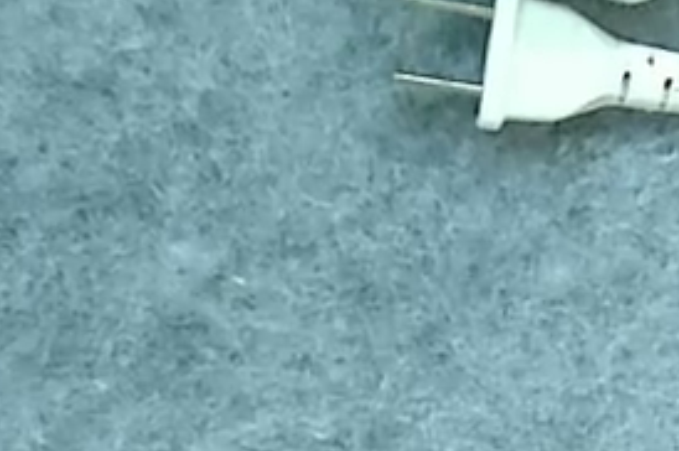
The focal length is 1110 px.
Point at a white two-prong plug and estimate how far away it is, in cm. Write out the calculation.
Location: (553, 68)
Endpoints: (546, 2), (557, 120)
Apparent size = sqrt((557 - 546)**2 + (120 - 2)**2) = 119 px
Actual size ~ 1.9 cm
Depth = focal length * actual size / apparent size = 1110 * 1.9 / 119 = 17.7 cm
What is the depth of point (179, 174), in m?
0.20
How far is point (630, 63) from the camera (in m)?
0.19
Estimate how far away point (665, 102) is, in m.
0.19
